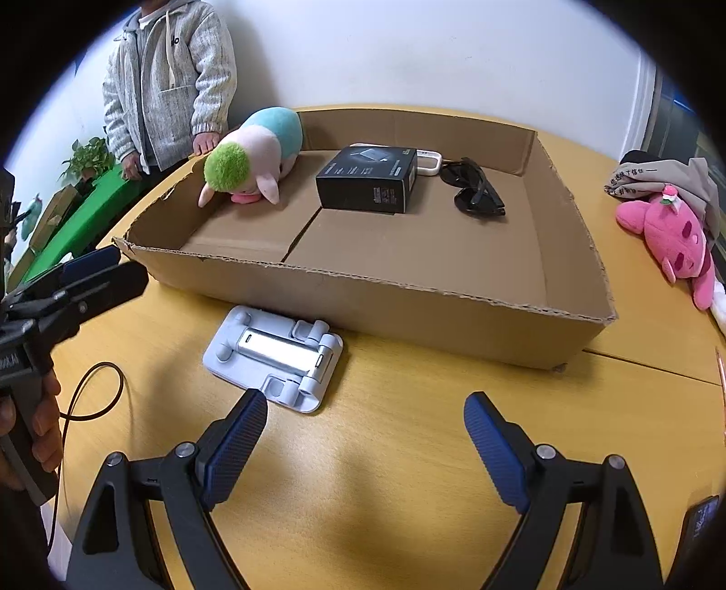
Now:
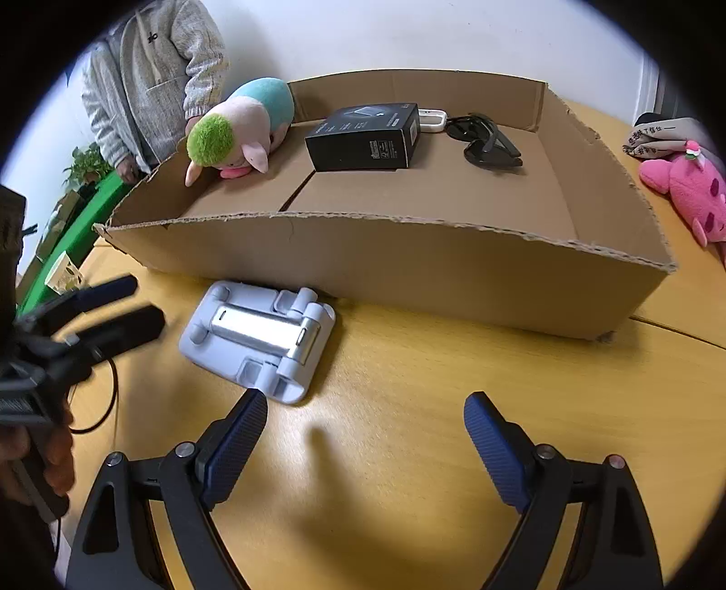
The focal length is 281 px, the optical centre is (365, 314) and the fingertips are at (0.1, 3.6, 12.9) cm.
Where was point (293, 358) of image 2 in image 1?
[312, 377]
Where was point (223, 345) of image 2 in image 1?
[247, 363]
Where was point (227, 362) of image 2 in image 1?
[251, 377]
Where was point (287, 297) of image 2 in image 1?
[304, 326]
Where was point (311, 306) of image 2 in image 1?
[326, 336]
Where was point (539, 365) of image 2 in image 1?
[504, 388]
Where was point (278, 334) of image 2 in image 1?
[298, 357]
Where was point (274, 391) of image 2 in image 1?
[294, 403]
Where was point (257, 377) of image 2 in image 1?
[281, 392]
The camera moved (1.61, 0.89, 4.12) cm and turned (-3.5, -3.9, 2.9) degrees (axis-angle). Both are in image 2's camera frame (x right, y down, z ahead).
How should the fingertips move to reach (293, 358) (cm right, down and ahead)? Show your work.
Same point in image 1: (312, 377)
Lens distortion: small
Without the rotation = (312, 377) rotated by (3.5, 3.9, -2.9) degrees = (335, 361)
Shift in x = 335 − 293 = 42 px
Pixels from centre = 335 − 365 = -30 px
Depth = (focal length × move right − pixels from centre × move ahead) / shift = (281 × 1.61 − (-30) × 4.12) / 42 = (452.41 − (-123.6)) / 42 = 576.01 / 42 = 13.7 cm
Right of the camera = (x − centre x) × depth / focal length = (293 − 365) × 13.7 / 281 = -3.5 cm
Down from the camera = (y − centre y) × depth / focal length = (358 − 314) × 13.7 / 281 = 2.1 cm
Offset = (right, down, depth) − fingertips = (-3.5, 2.1, 13.7) − (0.1, 3.6, 12.9) = (-3.6, -1.5, 0.8) cm
Between the fingers? maybe
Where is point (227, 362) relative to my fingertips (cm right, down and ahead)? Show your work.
Same point in image 1: (251, 377)
Lens distortion: too large to triangulate
Estimated depth ≈ 15.1 cm
Right of the camera ≈ -8.2 cm
Down from the camera ≈ 2.9 cm
Offset = (right, down, depth) − fingertips = (-8.2, 2.9, 15.1) − (0.1, 3.6, 12.9) = (-8.3, -0.7, 2.2) cm
Between the fingers? no
